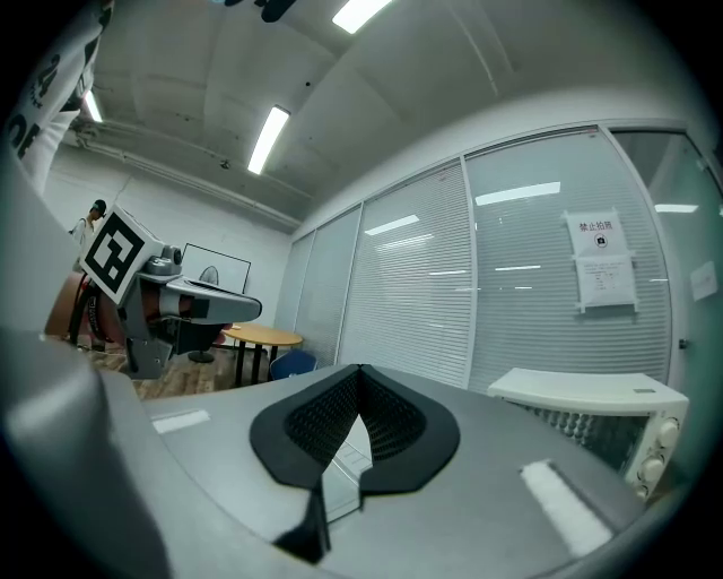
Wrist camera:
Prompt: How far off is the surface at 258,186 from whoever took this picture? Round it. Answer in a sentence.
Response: It's roughly 2.8 m from the lens.

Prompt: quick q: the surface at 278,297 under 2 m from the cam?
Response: No

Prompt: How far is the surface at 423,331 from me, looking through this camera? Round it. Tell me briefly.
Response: 1.0 m, roughly.

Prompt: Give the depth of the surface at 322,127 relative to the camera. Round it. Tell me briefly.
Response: About 1.9 m from the camera.

